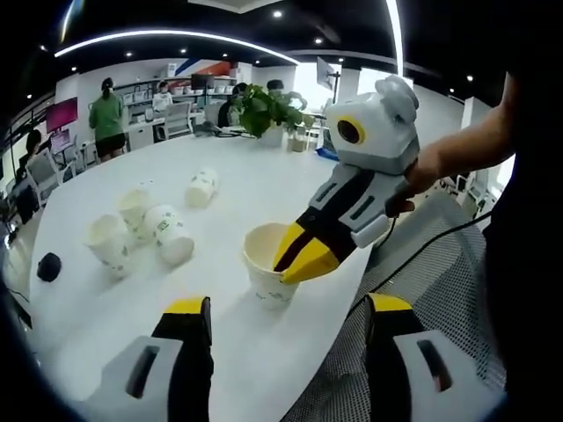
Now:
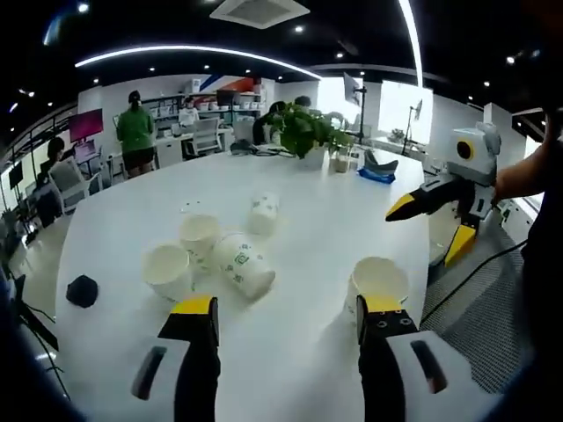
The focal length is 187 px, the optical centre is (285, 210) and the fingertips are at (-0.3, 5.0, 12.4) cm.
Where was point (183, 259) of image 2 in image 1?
[115, 225]
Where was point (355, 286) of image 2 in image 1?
[243, 251]
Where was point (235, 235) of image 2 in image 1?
[164, 205]
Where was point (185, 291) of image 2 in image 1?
[114, 254]
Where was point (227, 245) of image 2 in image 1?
[154, 214]
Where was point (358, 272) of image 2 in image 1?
[252, 237]
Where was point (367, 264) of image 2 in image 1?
[263, 229]
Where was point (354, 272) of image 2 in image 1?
[247, 238]
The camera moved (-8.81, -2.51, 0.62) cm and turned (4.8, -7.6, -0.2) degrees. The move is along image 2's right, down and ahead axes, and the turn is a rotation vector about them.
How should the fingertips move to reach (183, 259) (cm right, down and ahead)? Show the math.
Match in image 1: (115, 225)
Lens distortion: too large to triangulate
Depth by eye ≈ 20.4 cm
Right of the camera ≈ -12.9 cm
Down from the camera ≈ 6.2 cm
From the fingertips = (right, down, depth) - fingertips = (-12.9, 6.2, 20.4) - (-0.3, 5.0, 12.4) = (-12.6, 1.2, 8.0) cm
Would the fingertips close on that exact spot? no
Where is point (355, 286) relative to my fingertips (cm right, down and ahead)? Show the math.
Match in image 1: (243, 251)
Lens distortion: too large to triangulate
Depth by eye ≈ 17.1 cm
Right of the camera ≈ 7.2 cm
Down from the camera ≈ 7.7 cm
From the fingertips = (right, down, depth) - fingertips = (7.2, 7.7, 17.1) - (-0.3, 5.0, 12.4) = (7.5, 2.7, 4.7) cm
Would the fingertips close on that exact spot? no
